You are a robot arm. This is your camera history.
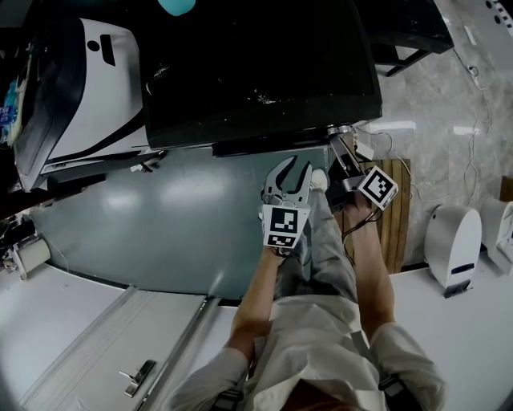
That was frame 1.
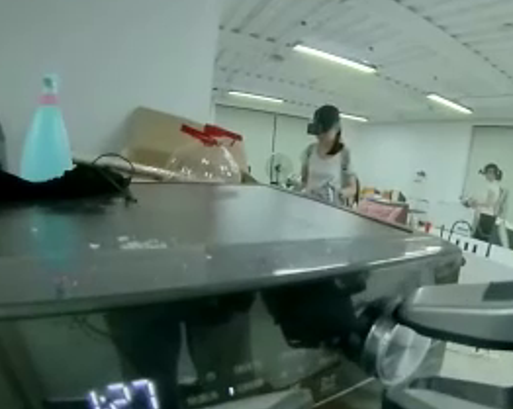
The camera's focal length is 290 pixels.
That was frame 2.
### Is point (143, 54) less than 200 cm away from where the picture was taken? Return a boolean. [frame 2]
true

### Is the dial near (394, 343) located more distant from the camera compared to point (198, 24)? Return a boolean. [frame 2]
false

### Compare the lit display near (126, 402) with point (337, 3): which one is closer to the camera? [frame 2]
the lit display near (126, 402)

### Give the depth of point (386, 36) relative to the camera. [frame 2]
321 cm

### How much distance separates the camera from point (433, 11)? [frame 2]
240 cm

